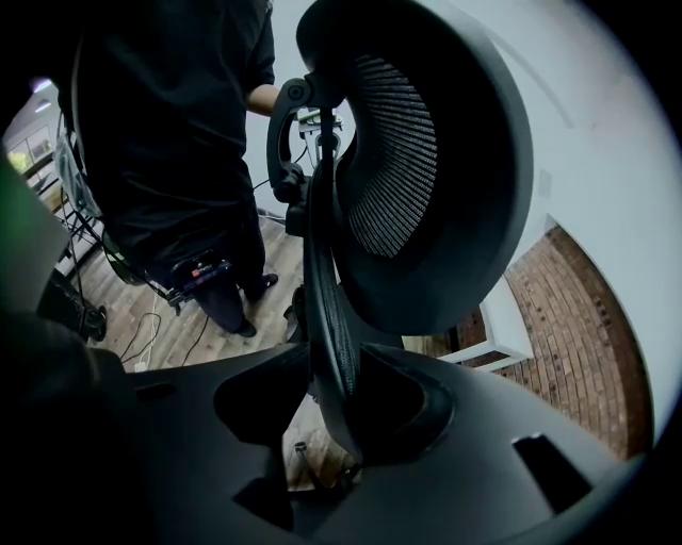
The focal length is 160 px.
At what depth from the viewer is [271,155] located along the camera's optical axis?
0.248 metres

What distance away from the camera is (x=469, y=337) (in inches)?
49.71

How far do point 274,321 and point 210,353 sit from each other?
0.463m

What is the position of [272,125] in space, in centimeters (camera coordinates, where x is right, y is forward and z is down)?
(-11.7, 21.1, -24.9)

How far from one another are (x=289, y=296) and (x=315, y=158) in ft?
3.320

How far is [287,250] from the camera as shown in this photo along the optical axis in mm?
1442

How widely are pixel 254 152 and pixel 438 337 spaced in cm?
258.1

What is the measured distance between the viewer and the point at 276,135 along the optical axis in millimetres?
224

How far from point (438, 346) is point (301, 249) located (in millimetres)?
1654

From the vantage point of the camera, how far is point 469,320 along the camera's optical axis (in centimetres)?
135.0

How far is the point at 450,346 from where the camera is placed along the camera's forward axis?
54.82 inches

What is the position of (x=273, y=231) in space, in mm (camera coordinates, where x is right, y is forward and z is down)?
(-675, 1539, -380)

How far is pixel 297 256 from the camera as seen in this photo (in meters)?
1.436

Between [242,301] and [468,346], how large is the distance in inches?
79.19

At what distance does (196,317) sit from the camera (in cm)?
84.2

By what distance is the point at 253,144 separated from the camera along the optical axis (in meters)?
1.178

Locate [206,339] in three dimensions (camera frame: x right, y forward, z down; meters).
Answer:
(-0.845, 0.797, 0.442)
